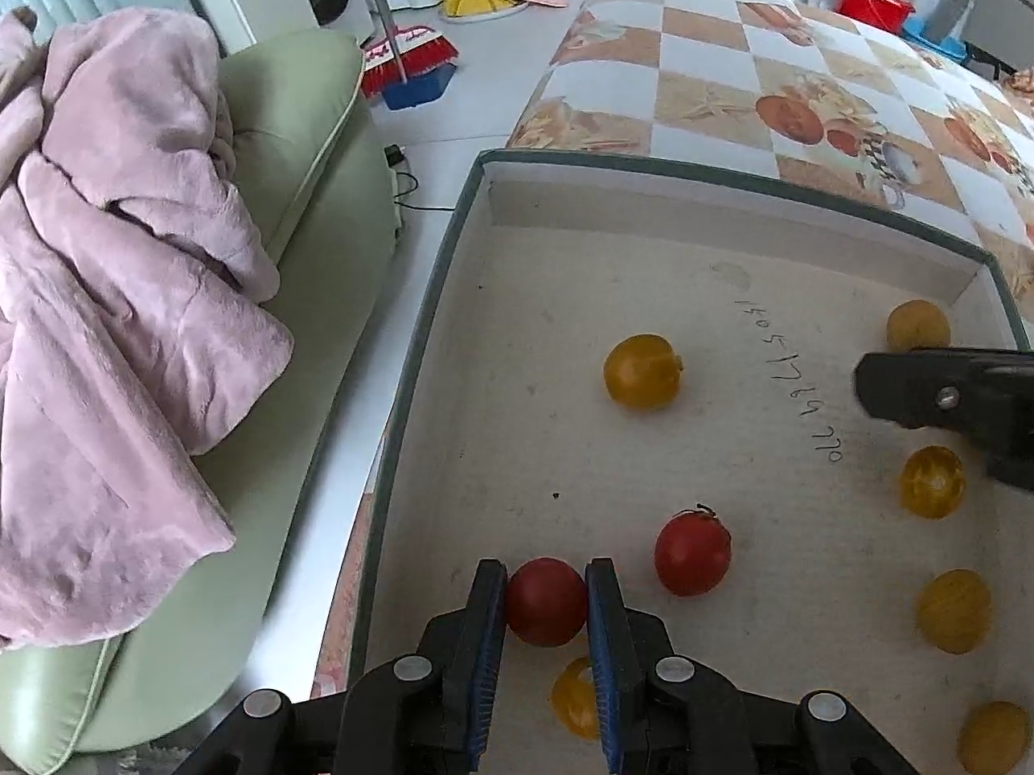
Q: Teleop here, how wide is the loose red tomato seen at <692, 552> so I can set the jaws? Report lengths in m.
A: 0.021 meters
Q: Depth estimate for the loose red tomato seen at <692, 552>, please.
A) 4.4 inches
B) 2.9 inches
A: A)
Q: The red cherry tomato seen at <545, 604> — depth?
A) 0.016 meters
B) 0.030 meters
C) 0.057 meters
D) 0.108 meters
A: D)
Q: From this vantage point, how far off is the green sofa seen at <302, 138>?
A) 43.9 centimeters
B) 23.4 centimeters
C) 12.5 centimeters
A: A)
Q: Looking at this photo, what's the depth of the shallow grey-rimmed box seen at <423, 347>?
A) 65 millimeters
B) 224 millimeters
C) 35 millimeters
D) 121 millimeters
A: D)
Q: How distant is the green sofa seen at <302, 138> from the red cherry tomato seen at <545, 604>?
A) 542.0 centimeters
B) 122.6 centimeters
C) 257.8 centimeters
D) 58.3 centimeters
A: D)
